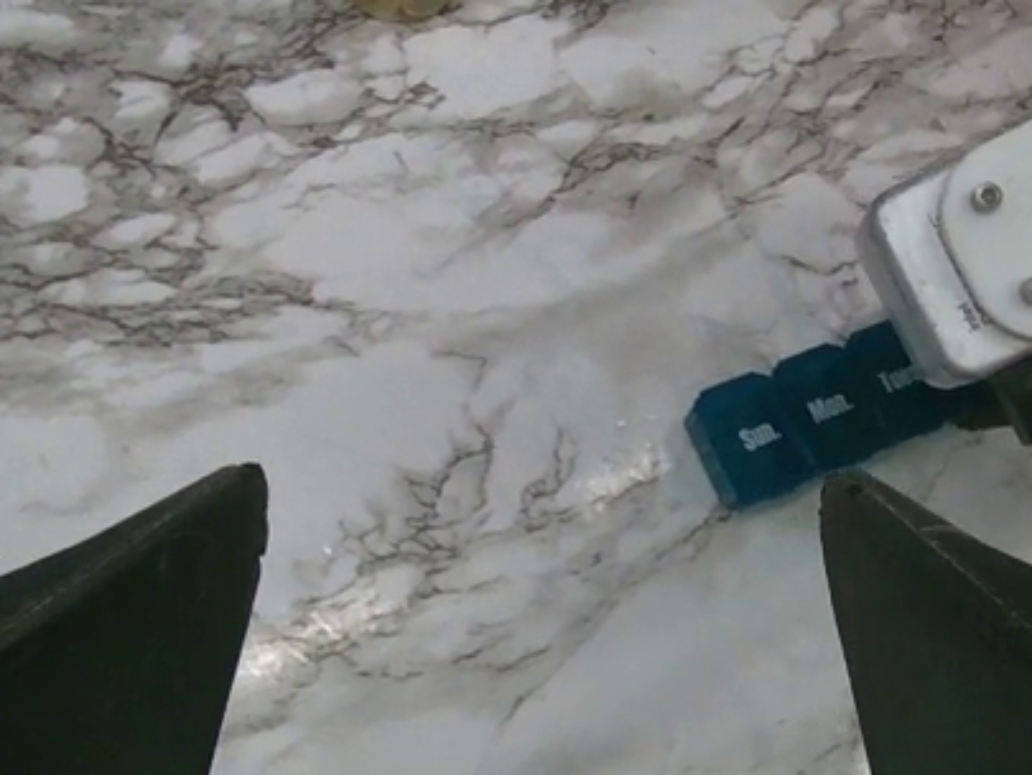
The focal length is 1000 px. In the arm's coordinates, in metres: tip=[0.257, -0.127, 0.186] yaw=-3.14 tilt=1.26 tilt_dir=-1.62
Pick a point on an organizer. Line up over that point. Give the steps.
Organizer: pixel (793, 427)
Spot straight below the gripper: (470, 632)
Error right in the image ≈ 0.098 m
Error up in the image ≈ 0.063 m
Image right, in the arm's axes = (cos(yaw), sin(yaw)) = (cos(-3.14), sin(-3.14)) = (-1.000, -0.002)
Image up, in the arm's axes = (-sin(yaw), cos(yaw)) = (0.002, -1.000)
Move = error right × image right + error up × image up = 0.098 × (-1.000, -0.002) + 0.063 × (0.002, -1.000) = (-0.098, -0.063) m
Goal = tip + move = (0.257, -0.127) + (-0.098, -0.063) = (0.159, -0.190) m
Distance to move = √((-0.098)² + (-0.063)²) = 0.117 m
Lined up before moving (within 0.02 m)? 0.117 ≥ 0.02, so no
